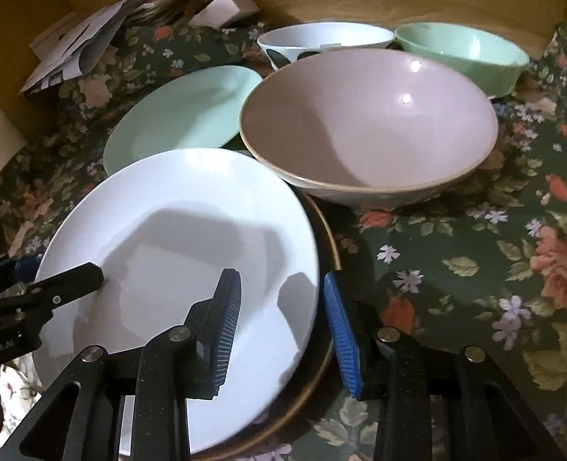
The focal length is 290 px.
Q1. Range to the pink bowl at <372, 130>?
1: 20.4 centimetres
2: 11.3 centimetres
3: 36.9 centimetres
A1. 1

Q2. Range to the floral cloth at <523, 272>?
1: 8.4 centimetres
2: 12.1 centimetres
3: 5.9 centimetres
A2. 2

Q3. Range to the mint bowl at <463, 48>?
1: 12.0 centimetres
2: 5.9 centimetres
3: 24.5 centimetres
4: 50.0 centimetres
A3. 3

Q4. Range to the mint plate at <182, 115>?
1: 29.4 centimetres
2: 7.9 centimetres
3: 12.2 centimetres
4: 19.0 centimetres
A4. 1

